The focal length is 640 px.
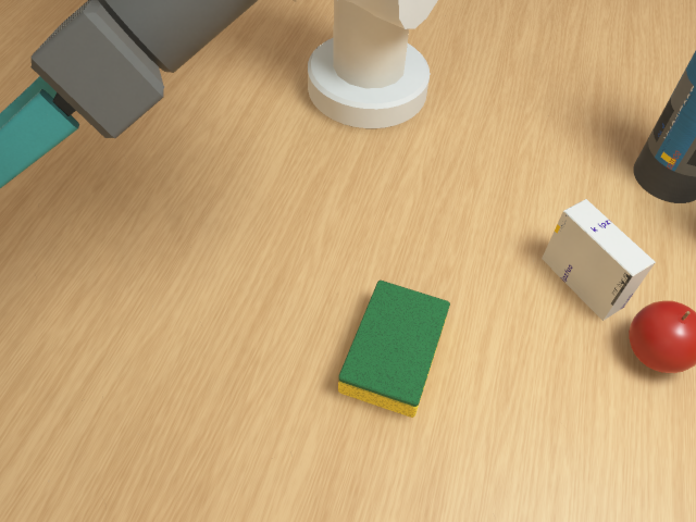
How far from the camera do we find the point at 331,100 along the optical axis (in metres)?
0.69

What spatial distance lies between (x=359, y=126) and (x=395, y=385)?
1.051 feet

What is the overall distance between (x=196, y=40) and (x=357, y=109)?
0.36m

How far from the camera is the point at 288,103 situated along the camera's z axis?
72.3cm

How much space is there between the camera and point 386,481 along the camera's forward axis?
47.3 cm

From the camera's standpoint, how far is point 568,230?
551 mm

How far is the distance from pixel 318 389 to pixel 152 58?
291mm

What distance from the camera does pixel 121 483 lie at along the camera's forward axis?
46.8 cm

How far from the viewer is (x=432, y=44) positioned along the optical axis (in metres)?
0.80

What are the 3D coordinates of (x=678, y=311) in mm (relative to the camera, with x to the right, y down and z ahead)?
(267, 41, 504)

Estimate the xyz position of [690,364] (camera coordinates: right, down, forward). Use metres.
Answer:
(0.275, 0.084, 0.501)

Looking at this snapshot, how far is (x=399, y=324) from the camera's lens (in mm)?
522

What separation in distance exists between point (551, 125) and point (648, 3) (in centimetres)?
32.6

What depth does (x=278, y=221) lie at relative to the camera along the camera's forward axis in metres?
0.62

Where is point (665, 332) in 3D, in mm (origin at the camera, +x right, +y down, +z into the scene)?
(253, 57, 497)

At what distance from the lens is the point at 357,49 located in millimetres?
655
